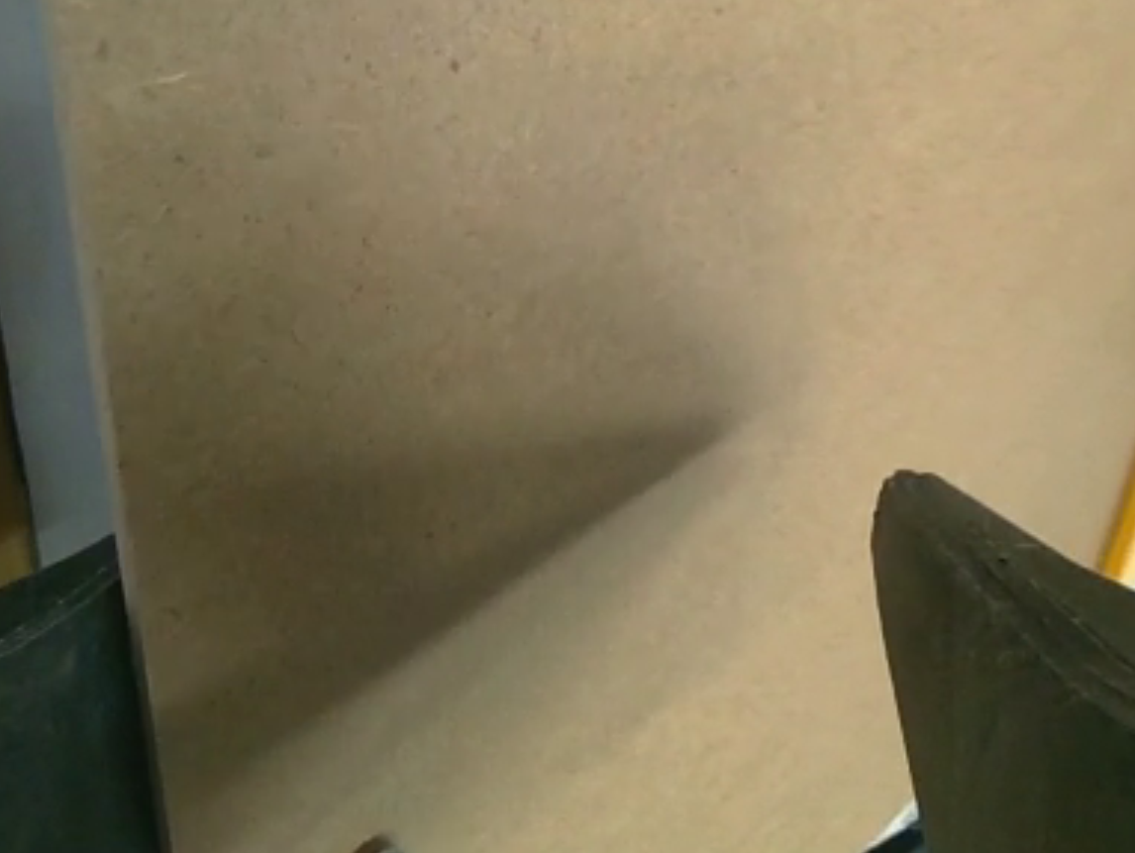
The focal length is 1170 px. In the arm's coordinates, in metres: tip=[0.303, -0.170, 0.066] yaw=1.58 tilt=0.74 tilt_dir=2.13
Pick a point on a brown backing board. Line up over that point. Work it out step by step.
Brown backing board: pixel (661, 81)
Where the gripper would land: (582, 502)
Offset right in the picture ≈ 0.012 m
Offset up in the picture ≈ 0.052 m
Picture right, in the arm's axes = (cos(yaw), sin(yaw)) = (cos(1.58), sin(1.58)) = (-0.009, 1.000)
Picture up, in the arm's axes = (-sin(yaw), cos(yaw)) = (-1.000, -0.009)
Move = offset right * picture right + offset up * picture up = 0.012 * (-0.009, 1.000) + 0.052 * (-1.000, -0.009) = (-0.052, 0.012) m
Target = tip + move = (0.303, -0.170) + (-0.052, 0.012) = (0.251, -0.158) m
Length of the move = sqrt((-0.052)^2 + 0.012^2) = 0.053 m
Lined up already (within 0.02 m)? 0.053 >= 0.02, so no
